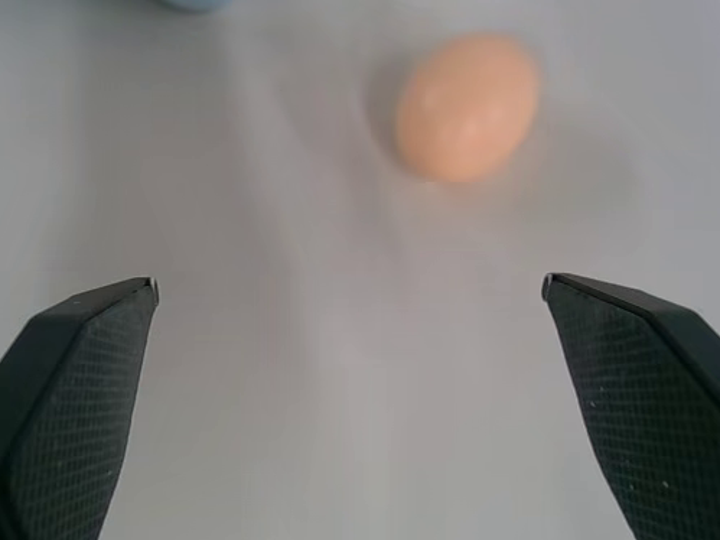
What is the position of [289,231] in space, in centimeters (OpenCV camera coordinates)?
(-2.5, -1.3, 19.6)

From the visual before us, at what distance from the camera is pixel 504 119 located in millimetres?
186

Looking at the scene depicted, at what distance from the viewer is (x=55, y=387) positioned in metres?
0.06

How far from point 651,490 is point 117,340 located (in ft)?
0.25

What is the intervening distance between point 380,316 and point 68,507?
131 mm

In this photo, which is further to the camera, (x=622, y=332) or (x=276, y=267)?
(x=276, y=267)

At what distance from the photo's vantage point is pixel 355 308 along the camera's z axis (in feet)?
0.62

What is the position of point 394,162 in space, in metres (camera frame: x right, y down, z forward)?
(0.012, -0.039, 0.207)

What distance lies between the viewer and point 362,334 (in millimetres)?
187

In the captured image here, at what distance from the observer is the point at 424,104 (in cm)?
18.9

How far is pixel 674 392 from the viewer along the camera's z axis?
0.07 metres

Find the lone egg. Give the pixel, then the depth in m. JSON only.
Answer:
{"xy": [466, 106], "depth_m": 0.184}

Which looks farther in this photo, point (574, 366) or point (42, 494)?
point (574, 366)

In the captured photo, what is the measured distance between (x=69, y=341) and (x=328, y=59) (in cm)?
17.6

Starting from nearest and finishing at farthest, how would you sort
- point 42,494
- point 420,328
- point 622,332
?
1. point 42,494
2. point 622,332
3. point 420,328

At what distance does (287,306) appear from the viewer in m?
0.19

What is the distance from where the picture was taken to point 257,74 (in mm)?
214

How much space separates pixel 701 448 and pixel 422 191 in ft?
0.48
